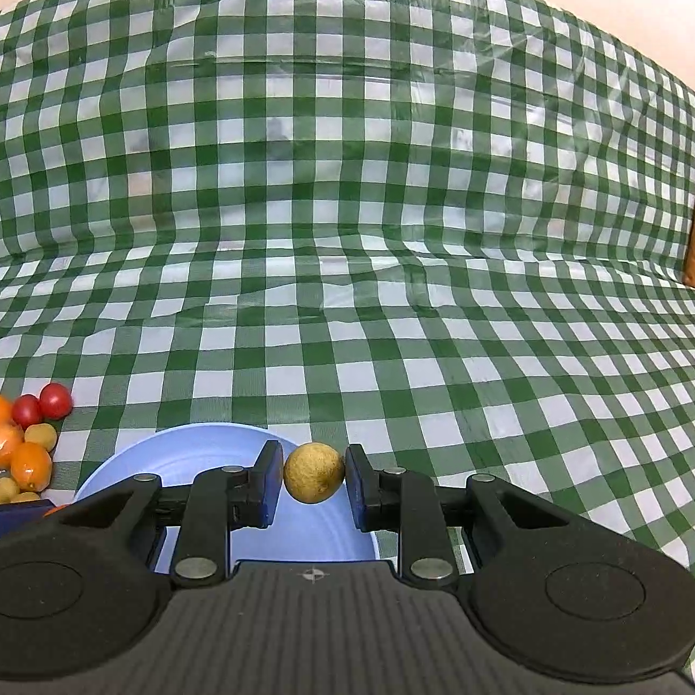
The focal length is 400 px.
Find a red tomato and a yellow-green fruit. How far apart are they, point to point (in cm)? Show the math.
Red tomato: pixel (55, 399), depth: about 29.5 cm
Yellow-green fruit: pixel (313, 473), depth: about 13.0 cm
Offset in the image plane: about 22.6 cm
Depth offset = 29.5 - 13.0 = 16.5 cm
Straight-line distance = sqrt(offset in the image plane^2 + depth offset^2) = sqrt(22.6^2 + 16.5^2) = 28.0 cm
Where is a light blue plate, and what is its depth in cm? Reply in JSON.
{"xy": [322, 532], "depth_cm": 24.4}
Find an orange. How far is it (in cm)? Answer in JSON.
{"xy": [31, 466], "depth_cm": 23.8}
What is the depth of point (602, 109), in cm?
43.3
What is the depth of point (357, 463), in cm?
12.0
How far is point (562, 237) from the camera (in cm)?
54.0
